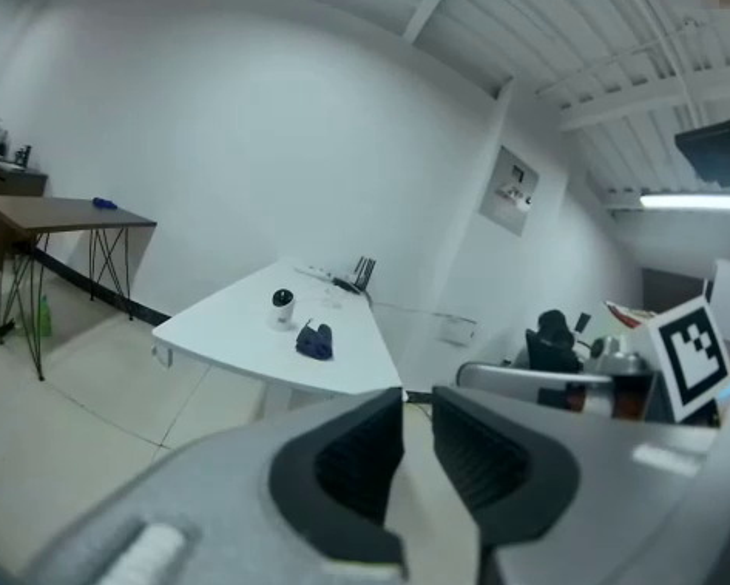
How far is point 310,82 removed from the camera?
1.203 meters

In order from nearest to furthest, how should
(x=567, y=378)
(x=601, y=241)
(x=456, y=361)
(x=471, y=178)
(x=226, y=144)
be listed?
(x=567, y=378), (x=226, y=144), (x=471, y=178), (x=456, y=361), (x=601, y=241)

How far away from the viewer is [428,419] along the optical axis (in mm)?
1529

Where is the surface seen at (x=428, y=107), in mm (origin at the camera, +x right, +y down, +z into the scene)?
(413, -1350, 1340)

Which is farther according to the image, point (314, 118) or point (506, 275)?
point (506, 275)

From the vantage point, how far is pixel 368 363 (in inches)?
24.94

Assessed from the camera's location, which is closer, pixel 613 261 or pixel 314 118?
pixel 314 118

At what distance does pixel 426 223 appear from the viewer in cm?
157.7

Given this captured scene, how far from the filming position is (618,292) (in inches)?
88.69

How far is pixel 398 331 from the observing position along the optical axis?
1704mm

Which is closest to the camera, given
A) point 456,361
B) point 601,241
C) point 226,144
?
point 226,144

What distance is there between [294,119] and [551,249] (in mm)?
2470

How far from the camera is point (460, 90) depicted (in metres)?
1.318

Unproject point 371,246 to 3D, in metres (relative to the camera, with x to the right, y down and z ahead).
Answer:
(0.038, -0.318, 1.571)

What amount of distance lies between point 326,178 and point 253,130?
57.6 centimetres

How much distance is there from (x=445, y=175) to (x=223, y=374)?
2018mm

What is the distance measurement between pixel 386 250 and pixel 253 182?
986mm

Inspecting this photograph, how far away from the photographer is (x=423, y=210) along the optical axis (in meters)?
1.551

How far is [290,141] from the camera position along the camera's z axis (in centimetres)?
130.8

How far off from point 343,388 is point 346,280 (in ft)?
3.009

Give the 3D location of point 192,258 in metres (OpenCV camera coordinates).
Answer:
(-1.161, -0.205, 1.408)

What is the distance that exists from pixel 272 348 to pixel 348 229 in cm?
112.3

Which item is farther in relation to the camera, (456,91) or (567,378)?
(456,91)
